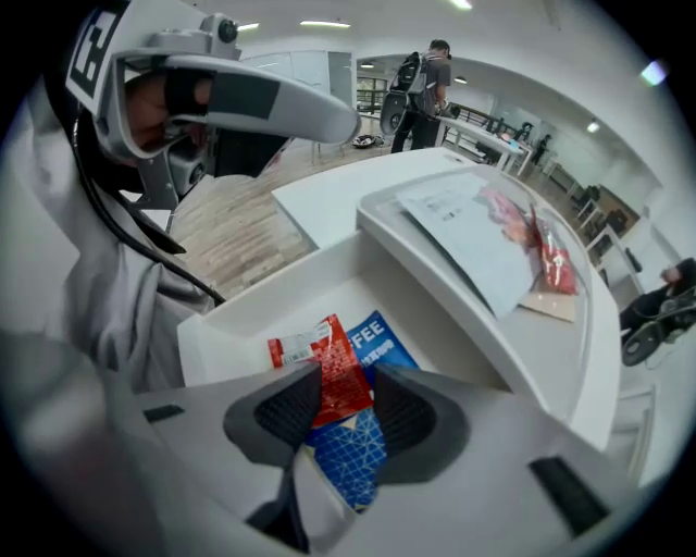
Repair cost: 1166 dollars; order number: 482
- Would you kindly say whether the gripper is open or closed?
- At least partly open
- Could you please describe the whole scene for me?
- A gripper reaches towards red and blue packets in an open white drawer, with more items lying on the surface above it. Behind is a bright indoor room with a wooden floor, where a person wearing a backpack-like device stands near a white table. Another person is partly visible at the right, and part of a grey handheld device shows at the upper left.
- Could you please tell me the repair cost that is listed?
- 1166 dollars
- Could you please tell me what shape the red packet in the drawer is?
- Roughly rectangular
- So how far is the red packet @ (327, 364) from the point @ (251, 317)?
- I get 58mm.
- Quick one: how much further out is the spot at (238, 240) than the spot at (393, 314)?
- Close to 1108mm.
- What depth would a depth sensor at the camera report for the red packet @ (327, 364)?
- The depth is 98mm.
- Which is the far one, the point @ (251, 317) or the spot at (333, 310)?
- The spot at (333, 310) is deeper.
